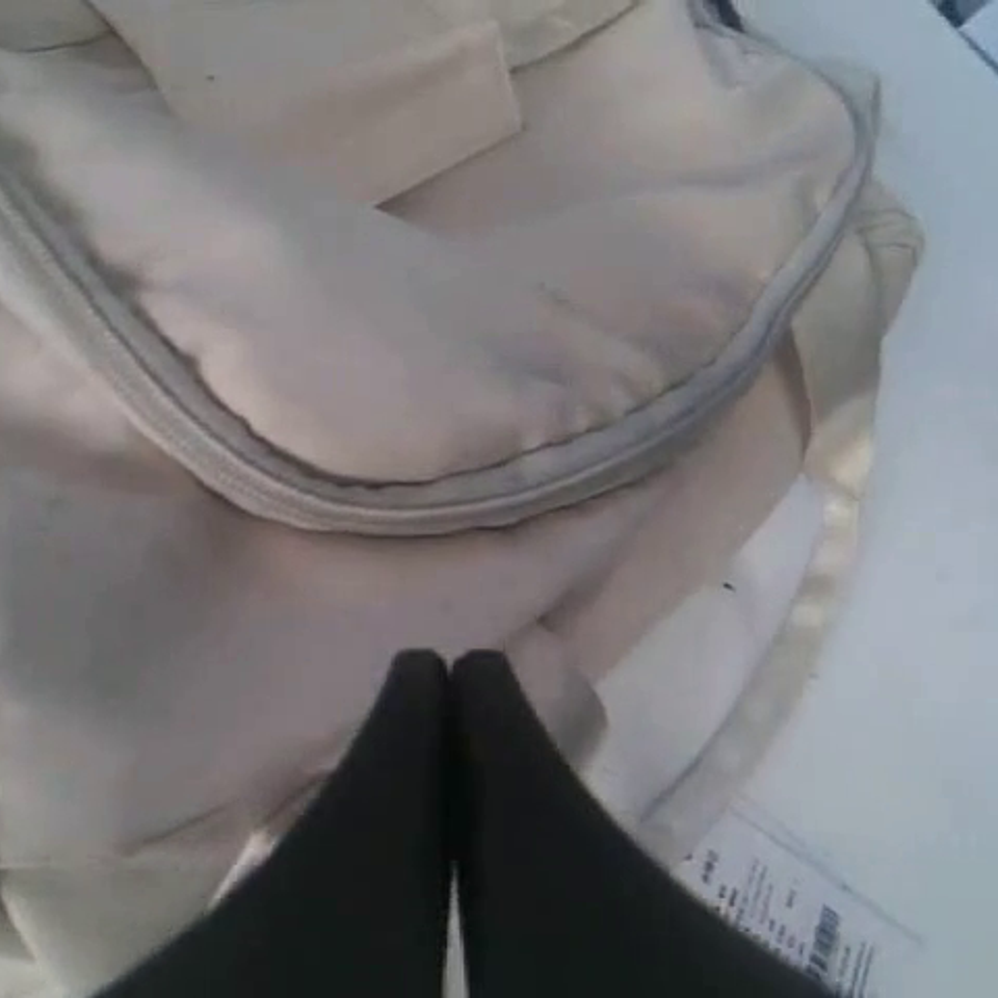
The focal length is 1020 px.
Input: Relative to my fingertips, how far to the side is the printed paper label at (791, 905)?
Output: right: 130 mm
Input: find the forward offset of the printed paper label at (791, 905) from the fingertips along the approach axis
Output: roughly 199 mm
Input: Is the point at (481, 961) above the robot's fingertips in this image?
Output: no
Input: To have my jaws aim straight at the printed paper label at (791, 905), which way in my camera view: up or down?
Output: down
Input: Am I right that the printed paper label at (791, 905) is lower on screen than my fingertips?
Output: yes
